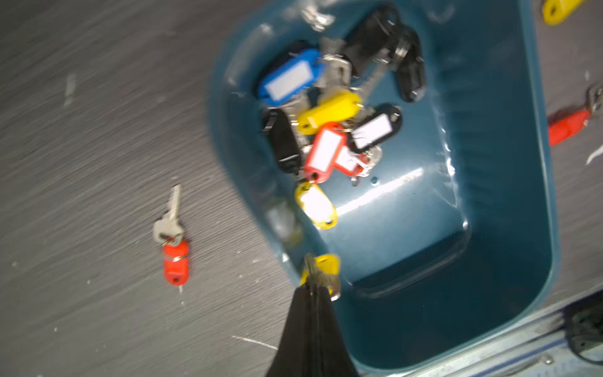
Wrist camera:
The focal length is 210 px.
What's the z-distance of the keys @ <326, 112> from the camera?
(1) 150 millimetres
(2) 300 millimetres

1

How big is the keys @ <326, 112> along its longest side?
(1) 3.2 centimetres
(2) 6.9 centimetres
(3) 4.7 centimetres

3

